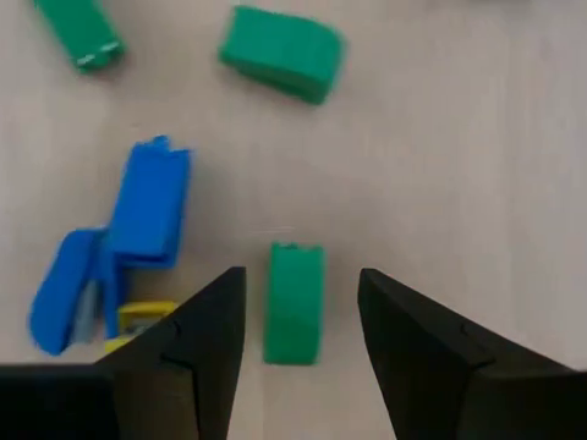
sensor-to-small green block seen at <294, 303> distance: 12.2 cm
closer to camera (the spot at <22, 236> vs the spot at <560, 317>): the spot at <22, 236>
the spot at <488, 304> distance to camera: 14.6 cm
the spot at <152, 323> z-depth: 12.0 cm
